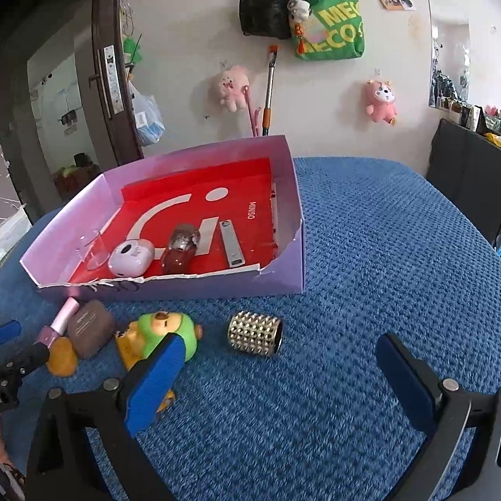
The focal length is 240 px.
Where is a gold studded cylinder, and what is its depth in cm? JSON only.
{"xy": [252, 333], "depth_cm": 13.4}
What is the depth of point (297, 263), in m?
0.155
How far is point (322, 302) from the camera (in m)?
0.172
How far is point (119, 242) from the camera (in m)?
0.249
